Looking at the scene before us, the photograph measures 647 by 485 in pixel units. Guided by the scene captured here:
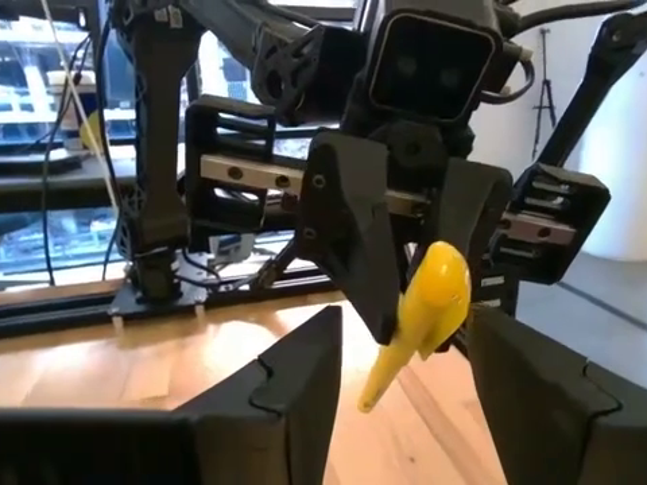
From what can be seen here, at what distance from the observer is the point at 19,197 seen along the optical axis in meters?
0.891

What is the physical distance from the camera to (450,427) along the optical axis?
1.297 feet

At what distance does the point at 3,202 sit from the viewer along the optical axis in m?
0.891

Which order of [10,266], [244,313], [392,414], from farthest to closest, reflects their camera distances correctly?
[10,266], [244,313], [392,414]

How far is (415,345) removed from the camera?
0.121 meters

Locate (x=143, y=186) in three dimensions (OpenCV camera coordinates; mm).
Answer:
(-224, -70, 564)

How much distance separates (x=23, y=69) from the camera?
9.860 ft

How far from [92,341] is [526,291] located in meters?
2.456

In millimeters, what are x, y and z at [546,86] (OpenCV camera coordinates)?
(1738, -1213, 3274)

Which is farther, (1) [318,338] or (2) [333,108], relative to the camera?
(2) [333,108]

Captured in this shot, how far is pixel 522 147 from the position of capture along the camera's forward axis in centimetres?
338.1

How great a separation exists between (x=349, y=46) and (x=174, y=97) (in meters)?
0.318

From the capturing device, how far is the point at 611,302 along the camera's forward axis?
7.605 ft

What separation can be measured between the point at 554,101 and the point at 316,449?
3.860 metres

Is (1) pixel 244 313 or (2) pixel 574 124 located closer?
(1) pixel 244 313

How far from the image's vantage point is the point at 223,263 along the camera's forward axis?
77.0cm

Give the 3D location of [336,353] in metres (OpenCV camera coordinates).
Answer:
(0.003, 0.022, 0.085)

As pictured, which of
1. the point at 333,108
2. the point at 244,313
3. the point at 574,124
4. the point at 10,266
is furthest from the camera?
the point at 10,266

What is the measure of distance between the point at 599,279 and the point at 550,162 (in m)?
2.359

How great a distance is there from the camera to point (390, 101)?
19.0 cm

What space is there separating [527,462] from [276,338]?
516 millimetres

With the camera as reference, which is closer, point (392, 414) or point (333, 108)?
point (333, 108)

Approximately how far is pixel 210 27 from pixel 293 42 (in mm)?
121
